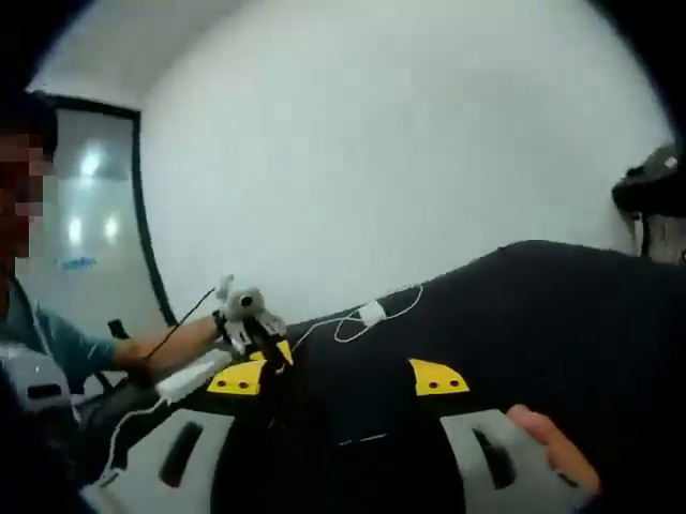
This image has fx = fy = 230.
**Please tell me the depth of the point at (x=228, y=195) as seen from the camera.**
66.9 cm

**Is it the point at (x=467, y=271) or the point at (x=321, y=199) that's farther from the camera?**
the point at (x=321, y=199)

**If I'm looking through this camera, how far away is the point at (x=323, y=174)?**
58.1 cm

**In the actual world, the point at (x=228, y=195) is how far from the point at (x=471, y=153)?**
74.2 cm

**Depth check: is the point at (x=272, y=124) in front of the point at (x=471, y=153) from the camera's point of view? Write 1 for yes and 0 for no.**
0

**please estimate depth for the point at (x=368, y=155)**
54.6 cm

